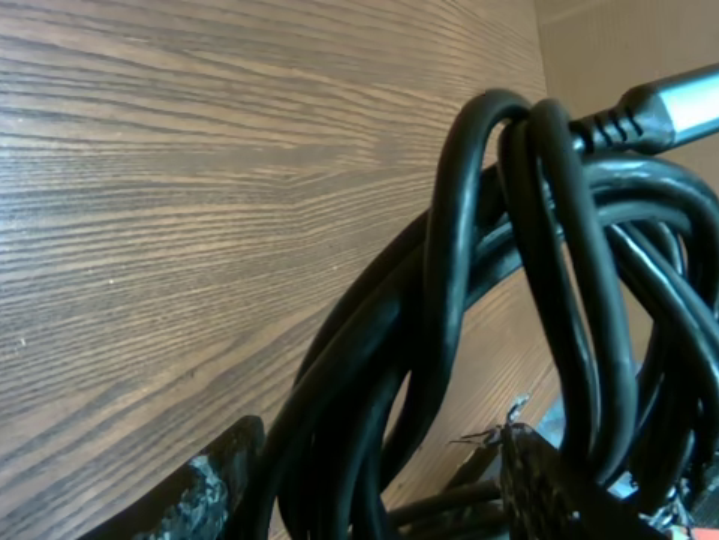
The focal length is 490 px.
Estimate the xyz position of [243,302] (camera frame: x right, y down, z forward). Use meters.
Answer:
(-0.068, 0.019, 0.292)

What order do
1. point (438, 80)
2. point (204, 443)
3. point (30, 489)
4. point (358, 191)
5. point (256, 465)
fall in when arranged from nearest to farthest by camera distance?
1. point (256, 465)
2. point (30, 489)
3. point (204, 443)
4. point (358, 191)
5. point (438, 80)

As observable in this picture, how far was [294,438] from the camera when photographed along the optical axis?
0.086 metres

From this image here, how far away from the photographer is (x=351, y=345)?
0.272 feet

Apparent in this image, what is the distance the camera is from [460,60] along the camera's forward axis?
0.553 metres

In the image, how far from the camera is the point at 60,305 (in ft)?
0.713

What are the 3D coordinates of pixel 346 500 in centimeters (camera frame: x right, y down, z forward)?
(-0.2, 4.3, 9.1)

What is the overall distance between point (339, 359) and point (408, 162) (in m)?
0.381

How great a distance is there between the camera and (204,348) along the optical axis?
0.882ft

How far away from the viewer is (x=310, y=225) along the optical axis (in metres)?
0.340

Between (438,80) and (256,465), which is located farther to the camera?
(438,80)

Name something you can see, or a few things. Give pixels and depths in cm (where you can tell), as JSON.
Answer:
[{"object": "silver-tipped plug", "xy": [697, 96], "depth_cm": 9.6}, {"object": "cables", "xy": [569, 302]}]

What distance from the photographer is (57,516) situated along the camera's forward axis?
209 mm

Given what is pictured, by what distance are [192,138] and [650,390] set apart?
0.252 metres

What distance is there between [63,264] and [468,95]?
47.0 centimetres

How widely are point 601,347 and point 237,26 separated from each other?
304 mm

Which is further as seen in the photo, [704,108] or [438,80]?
[438,80]

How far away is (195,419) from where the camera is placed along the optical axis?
10.29 inches
